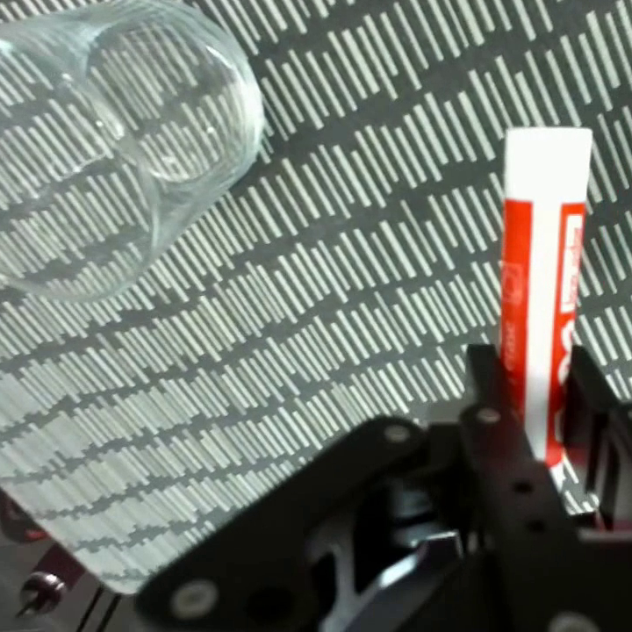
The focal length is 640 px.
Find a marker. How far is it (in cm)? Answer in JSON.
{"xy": [542, 272], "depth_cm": 14.0}
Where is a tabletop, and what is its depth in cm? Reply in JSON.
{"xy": [368, 281], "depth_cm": 27.9}
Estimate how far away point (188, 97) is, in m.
0.248
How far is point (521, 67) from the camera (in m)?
0.221
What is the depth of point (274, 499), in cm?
10.1
